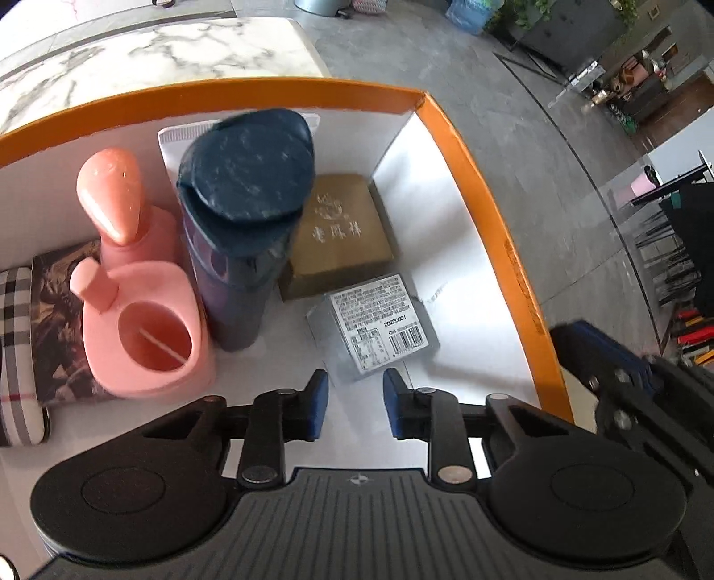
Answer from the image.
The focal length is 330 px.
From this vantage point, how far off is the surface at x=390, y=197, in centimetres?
Roughly 18.5 cm.

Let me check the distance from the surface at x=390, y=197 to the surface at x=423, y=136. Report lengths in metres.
I get 0.045 m.

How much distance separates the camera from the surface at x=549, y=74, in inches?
Roughly 75.7 in from the viewpoint.

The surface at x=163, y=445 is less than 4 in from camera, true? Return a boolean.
true

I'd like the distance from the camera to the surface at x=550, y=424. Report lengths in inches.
Around 2.9 in.

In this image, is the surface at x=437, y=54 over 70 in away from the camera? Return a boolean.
false

